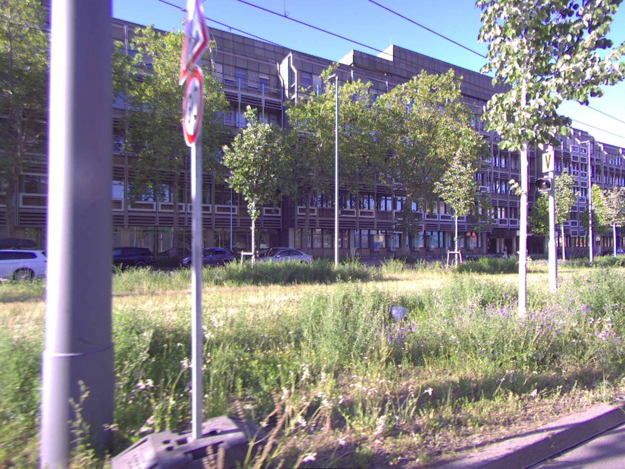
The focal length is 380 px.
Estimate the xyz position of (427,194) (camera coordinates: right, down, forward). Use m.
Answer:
(10.22, -3.44, 33.68)

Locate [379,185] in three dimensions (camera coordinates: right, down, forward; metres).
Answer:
(7.91, -5.58, 45.42)

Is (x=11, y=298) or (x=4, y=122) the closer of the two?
(x=11, y=298)

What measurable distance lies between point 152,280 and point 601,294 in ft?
34.4

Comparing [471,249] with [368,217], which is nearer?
[368,217]

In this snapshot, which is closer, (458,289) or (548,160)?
(458,289)

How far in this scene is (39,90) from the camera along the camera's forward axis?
2.41 m

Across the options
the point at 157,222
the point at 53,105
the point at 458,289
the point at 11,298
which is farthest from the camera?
the point at 157,222

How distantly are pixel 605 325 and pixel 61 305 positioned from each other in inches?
344

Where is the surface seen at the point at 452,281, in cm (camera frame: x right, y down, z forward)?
(275, 88, 742)

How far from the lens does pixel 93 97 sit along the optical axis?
2.51 m

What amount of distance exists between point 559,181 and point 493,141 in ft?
78.2

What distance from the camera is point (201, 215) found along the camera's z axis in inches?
1501

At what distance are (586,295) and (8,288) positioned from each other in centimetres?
1409

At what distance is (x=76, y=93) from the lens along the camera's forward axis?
93.8 inches

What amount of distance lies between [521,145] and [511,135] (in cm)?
18

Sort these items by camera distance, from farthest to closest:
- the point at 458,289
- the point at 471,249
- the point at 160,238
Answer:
the point at 471,249
the point at 160,238
the point at 458,289

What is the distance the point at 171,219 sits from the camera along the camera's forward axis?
35840 millimetres

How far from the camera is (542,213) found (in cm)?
4783

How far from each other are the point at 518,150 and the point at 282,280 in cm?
889

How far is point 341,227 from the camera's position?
4478cm

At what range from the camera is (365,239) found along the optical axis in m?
44.8

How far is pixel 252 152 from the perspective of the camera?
14.0 metres
